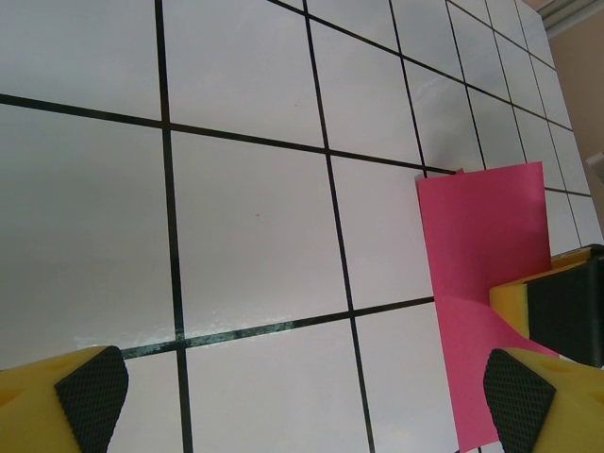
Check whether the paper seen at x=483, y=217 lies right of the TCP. Yes.
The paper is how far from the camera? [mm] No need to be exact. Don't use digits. Two hundred fifty-nine millimetres.
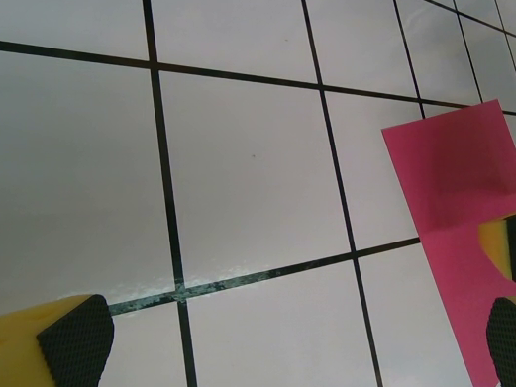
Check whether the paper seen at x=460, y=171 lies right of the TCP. Yes.
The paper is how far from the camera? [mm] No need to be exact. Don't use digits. Three hundred four millimetres.
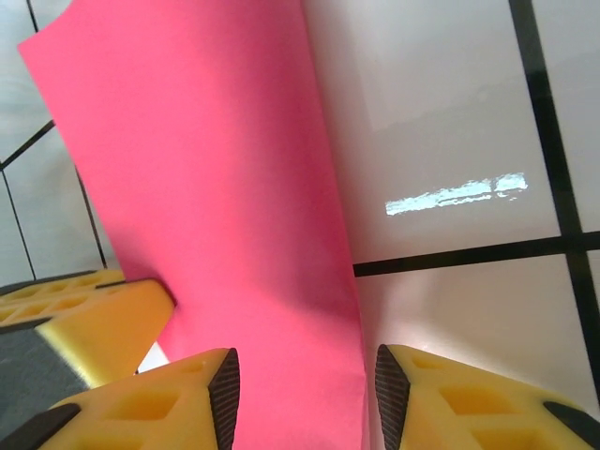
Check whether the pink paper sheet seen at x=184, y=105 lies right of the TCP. No.
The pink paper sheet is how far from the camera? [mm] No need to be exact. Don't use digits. One hundred twenty millimetres.
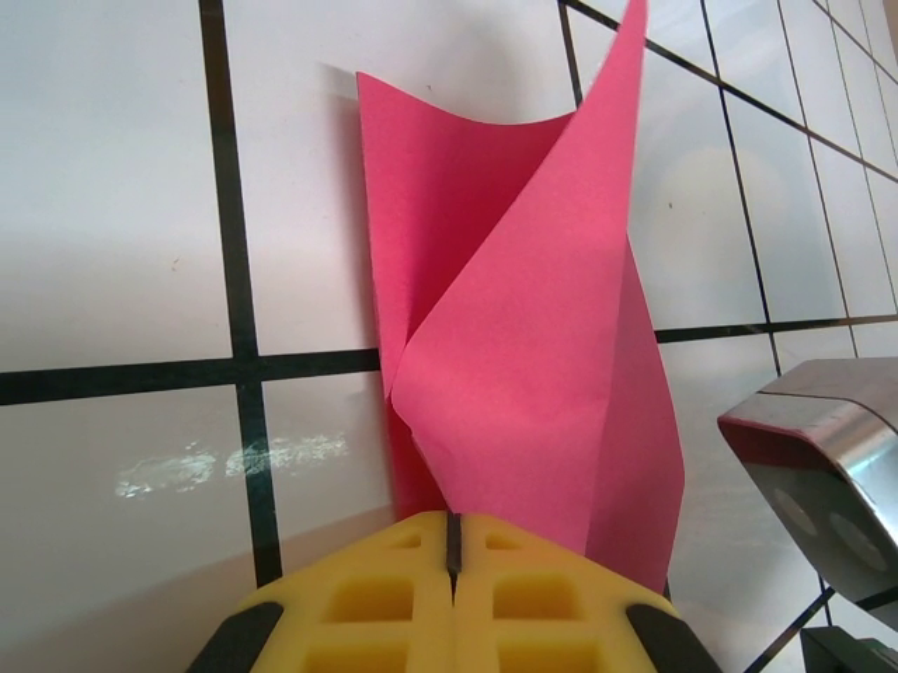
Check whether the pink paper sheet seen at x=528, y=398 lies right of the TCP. Yes.
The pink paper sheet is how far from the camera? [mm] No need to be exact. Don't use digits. One hundred ten millimetres.
